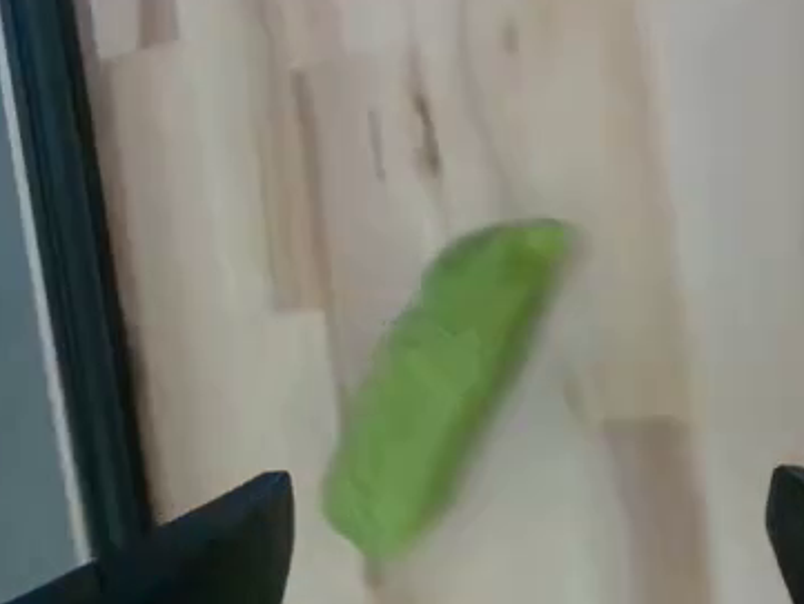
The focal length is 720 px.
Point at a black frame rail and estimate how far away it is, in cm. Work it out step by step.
Pixel: (56, 304)
Edges: (41, 264), (109, 253)
Size in pixels = sqrt((109 - 41)^2 + (264 - 253)^2) = 69 px
Real size: about 2.8 cm
Distance from the camera = focal length * real size / size in pixels = 720 * 2.8 / 69 = 29.2 cm
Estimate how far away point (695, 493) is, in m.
0.248
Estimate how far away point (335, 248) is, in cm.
27.8
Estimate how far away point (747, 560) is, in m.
0.245
